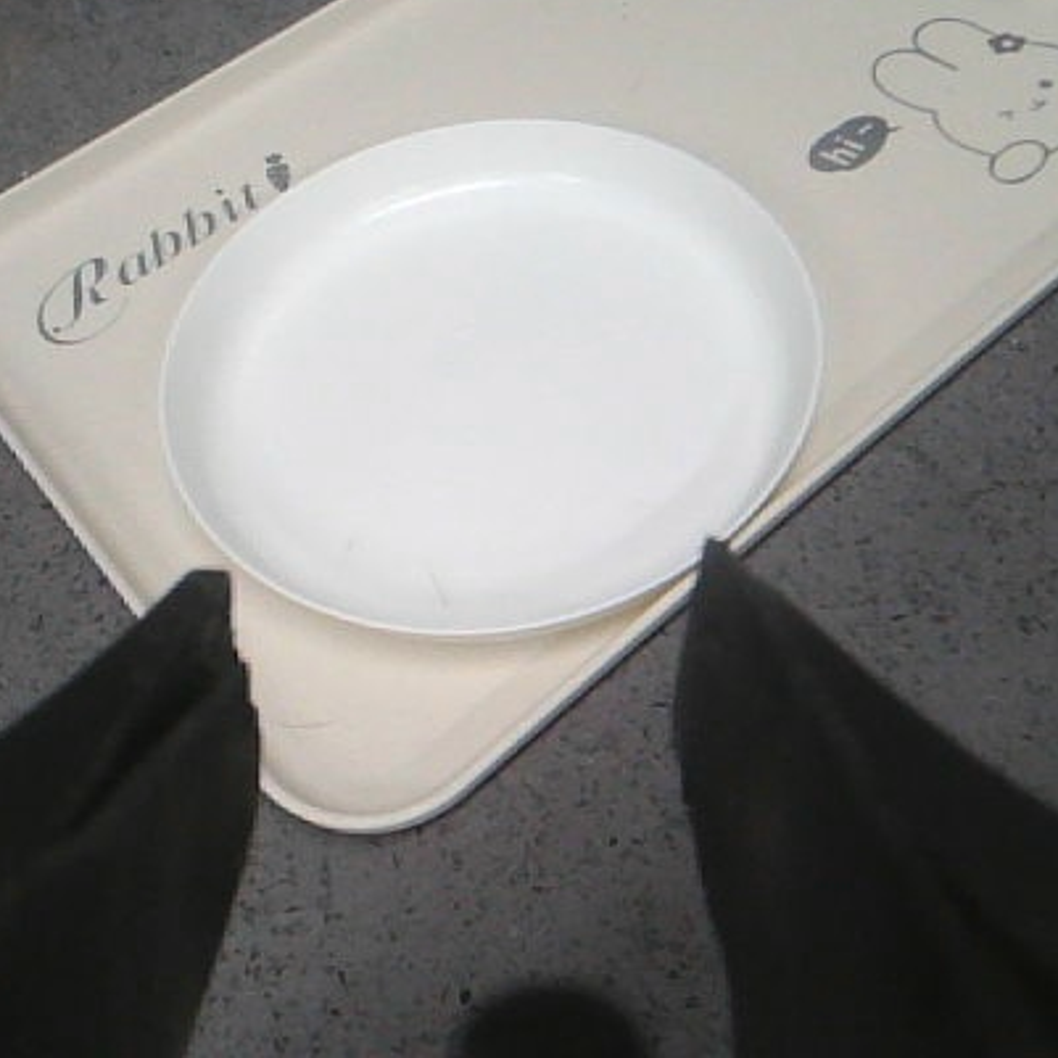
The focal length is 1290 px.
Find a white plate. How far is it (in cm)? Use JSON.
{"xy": [502, 365], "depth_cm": 37.5}
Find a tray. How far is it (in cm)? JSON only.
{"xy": [953, 96], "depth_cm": 42.5}
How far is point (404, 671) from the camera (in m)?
0.32
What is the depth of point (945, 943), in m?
0.07
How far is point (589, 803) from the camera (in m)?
0.30
